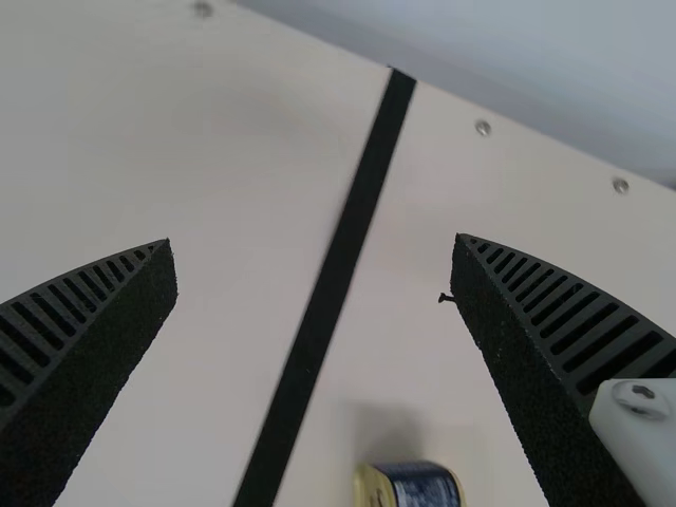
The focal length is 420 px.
Distance (the point at column 281, row 414, the can @ column 412, row 486): 9.2 cm
